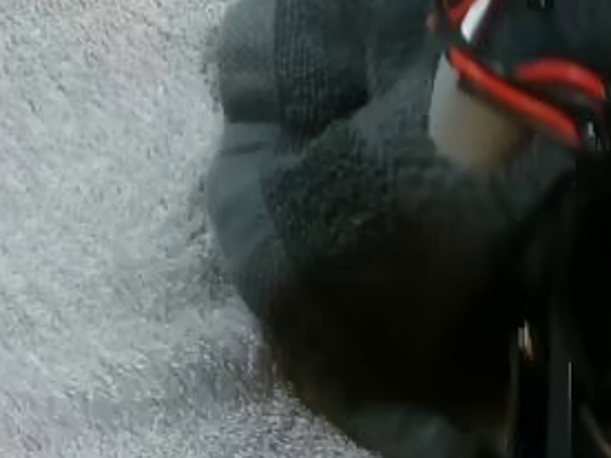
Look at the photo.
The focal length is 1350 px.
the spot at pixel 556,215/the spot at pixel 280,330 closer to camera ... the spot at pixel 556,215
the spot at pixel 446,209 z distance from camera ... 27 cm
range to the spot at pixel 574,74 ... 23 cm
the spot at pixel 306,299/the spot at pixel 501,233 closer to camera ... the spot at pixel 501,233
